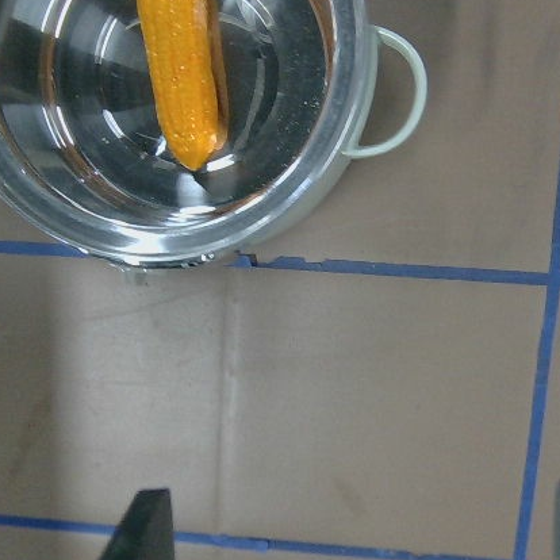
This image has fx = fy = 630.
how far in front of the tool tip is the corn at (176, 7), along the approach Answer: 9.3 in
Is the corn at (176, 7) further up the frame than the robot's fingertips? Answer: yep
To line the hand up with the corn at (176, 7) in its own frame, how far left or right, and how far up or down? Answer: left 3.7 in, then up 7.8 in
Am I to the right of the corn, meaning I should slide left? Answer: yep
